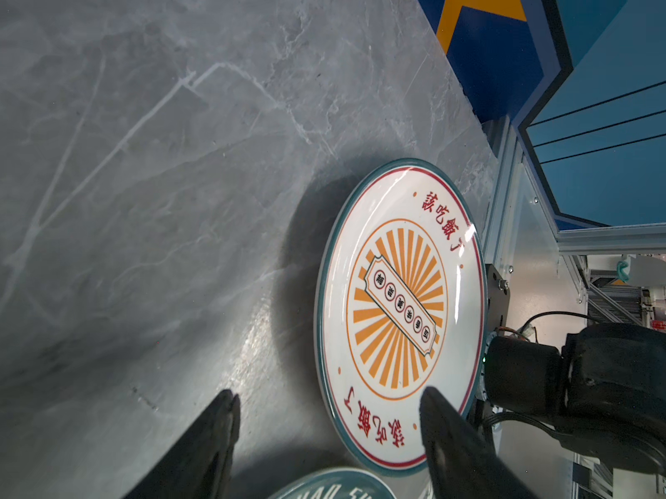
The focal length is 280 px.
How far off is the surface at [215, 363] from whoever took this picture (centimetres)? 13 centimetres
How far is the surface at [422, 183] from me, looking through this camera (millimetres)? 218 millimetres
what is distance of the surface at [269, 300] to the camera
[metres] 0.15 metres
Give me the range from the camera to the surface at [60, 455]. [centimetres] 10 centimetres
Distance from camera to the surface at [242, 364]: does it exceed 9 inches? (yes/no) no
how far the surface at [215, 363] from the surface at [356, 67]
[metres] 0.20 metres
